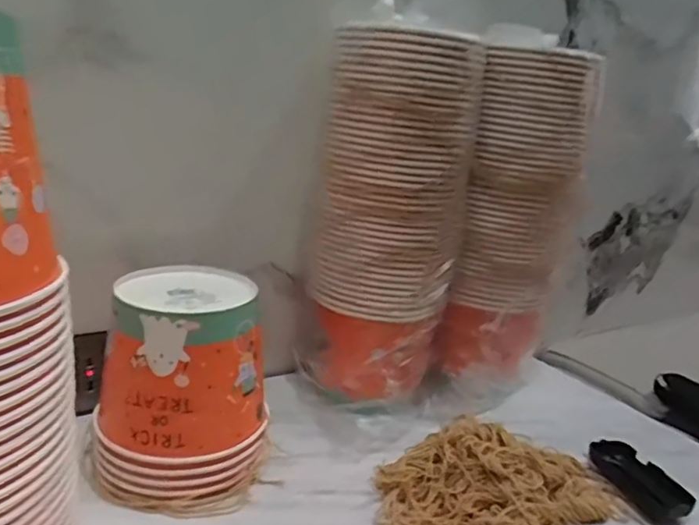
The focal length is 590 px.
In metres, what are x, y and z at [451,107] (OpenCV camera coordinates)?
(0.102, -0.155, 0.587)

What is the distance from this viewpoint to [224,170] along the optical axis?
0.78 metres

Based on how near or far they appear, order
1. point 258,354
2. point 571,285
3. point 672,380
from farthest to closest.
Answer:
point 571,285, point 672,380, point 258,354

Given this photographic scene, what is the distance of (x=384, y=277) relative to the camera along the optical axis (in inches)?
25.66

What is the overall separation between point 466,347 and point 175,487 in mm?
388

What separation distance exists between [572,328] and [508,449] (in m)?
0.80

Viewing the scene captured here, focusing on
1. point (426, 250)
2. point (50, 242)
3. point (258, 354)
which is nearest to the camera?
point (50, 242)

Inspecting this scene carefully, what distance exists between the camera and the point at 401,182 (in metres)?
0.62

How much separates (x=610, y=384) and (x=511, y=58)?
617 millimetres

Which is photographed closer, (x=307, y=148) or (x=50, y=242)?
(x=50, y=242)

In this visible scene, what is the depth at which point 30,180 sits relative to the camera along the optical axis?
295 mm

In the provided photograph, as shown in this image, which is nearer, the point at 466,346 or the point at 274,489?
the point at 274,489

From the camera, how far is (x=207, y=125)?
30.03 inches

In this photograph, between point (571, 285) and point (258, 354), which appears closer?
point (258, 354)

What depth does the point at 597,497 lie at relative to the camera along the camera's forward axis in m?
0.58

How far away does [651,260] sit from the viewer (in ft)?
4.14

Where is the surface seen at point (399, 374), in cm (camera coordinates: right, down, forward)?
(5.7, 12.8, 67.3)

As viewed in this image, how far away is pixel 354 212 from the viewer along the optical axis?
645 millimetres

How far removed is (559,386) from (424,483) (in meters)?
0.36

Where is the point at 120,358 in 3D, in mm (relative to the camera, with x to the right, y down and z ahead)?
(-200, 84, 511)

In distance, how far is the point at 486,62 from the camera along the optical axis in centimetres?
66.1

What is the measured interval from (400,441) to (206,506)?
242 millimetres

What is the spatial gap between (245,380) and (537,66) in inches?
17.98
